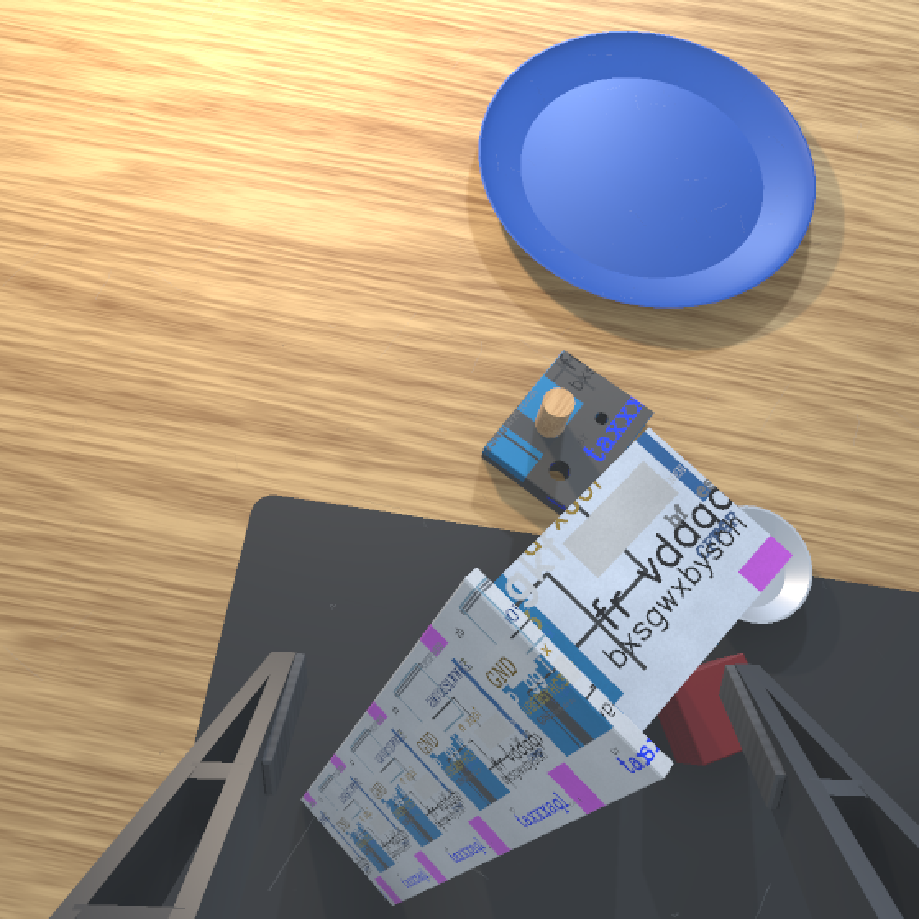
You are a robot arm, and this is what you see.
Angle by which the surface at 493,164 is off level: 26°
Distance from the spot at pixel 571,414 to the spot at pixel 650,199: 175 mm
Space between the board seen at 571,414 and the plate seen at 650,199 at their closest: 44 mm
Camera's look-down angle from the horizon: 70°
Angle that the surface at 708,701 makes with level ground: 0°
